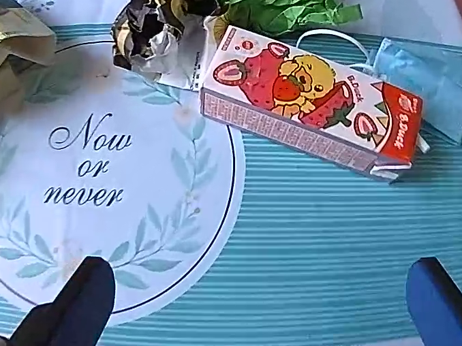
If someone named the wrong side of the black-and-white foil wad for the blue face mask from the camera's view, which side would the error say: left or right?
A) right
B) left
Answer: B
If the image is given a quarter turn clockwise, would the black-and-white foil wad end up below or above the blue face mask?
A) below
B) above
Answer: B
